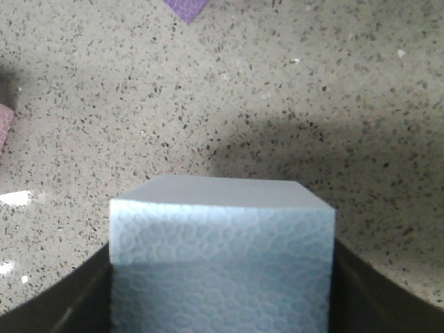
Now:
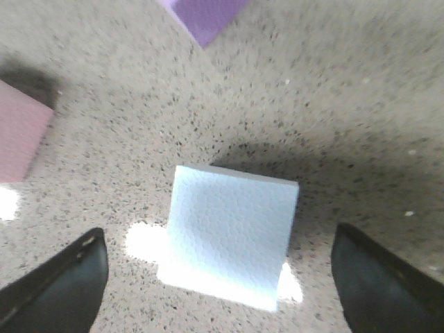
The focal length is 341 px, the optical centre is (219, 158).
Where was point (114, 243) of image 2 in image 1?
hidden
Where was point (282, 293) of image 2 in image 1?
hidden
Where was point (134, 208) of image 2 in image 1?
hidden
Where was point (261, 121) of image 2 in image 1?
[267, 112]
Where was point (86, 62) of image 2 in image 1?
[47, 49]
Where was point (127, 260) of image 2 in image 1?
hidden
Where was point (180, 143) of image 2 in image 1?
[166, 145]
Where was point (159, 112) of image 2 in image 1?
[139, 106]
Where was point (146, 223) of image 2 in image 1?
hidden
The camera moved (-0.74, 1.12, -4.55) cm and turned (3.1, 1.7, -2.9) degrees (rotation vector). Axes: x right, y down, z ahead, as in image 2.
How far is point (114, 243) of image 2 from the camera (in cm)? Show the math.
Match in image 1: hidden, so can't triangulate
Depth ≈ 24.0 cm
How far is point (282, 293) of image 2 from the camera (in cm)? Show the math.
Match in image 1: hidden, so can't triangulate
Depth ≈ 21.5 cm
